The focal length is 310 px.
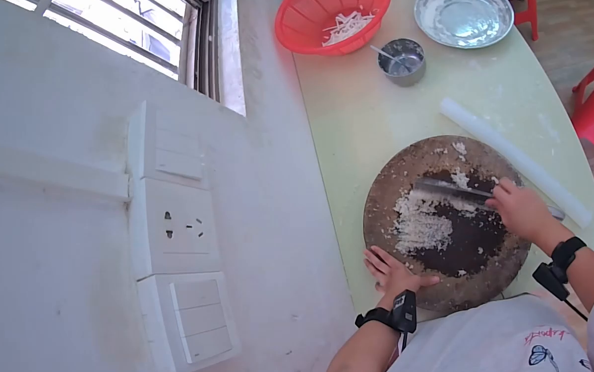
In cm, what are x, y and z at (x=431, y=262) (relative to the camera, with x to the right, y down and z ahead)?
(25.1, 14.3, 51.9)

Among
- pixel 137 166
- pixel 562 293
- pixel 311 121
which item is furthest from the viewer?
pixel 311 121

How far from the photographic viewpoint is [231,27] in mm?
590

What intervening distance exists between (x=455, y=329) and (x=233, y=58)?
596mm

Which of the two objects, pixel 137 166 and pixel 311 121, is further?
pixel 311 121

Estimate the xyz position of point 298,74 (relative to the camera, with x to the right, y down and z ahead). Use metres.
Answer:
(-0.001, -0.310, 0.807)

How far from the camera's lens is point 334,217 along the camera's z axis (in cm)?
67.4

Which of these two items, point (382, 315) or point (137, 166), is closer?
point (137, 166)

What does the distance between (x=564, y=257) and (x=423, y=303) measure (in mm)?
284

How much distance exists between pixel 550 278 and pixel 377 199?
1.196ft

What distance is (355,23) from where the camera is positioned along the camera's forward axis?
0.73 m

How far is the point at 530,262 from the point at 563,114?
0.32 metres

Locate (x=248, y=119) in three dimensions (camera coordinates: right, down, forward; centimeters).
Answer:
(-8.3, -11.1, 50.2)

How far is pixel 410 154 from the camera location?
580 millimetres

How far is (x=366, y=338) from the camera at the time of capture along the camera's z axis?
13.76 inches

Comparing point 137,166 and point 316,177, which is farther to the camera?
point 316,177

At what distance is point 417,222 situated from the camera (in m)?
0.54

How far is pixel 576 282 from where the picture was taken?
0.25 meters

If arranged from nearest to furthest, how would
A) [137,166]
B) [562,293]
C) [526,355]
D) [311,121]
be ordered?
[526,355] → [137,166] → [562,293] → [311,121]

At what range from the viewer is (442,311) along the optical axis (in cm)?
48.4

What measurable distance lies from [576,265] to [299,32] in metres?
0.79

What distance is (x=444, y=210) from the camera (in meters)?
0.52

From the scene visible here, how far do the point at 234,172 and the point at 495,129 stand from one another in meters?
0.51
